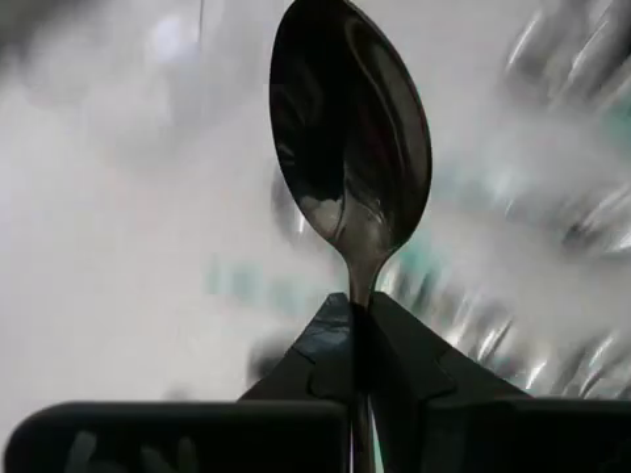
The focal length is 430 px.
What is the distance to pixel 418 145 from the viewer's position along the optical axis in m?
0.091

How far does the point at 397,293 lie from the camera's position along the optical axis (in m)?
0.275

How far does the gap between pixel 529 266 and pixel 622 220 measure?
0.065 meters

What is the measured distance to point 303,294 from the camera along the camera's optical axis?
286mm

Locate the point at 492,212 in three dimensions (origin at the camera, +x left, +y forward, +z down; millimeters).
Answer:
(-118, 286, -16)

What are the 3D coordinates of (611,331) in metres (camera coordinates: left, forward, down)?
(-0.171, 0.246, 0.055)

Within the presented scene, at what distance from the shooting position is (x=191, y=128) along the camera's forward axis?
1.173 ft

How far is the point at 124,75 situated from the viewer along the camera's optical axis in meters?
0.395

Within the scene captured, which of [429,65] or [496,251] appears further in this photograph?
[429,65]

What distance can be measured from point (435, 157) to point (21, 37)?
433mm

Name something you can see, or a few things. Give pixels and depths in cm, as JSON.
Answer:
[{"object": "dark spoon", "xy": [347, 145], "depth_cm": 9.1}]

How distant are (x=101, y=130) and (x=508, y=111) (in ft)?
1.101

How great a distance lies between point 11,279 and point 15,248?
2.6 cm

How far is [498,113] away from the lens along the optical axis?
31.3 centimetres

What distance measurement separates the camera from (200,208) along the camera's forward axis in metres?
0.326

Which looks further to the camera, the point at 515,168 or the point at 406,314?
the point at 515,168

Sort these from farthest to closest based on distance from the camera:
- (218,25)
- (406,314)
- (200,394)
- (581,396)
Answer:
1. (218,25)
2. (200,394)
3. (581,396)
4. (406,314)

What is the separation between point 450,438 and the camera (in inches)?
1.91
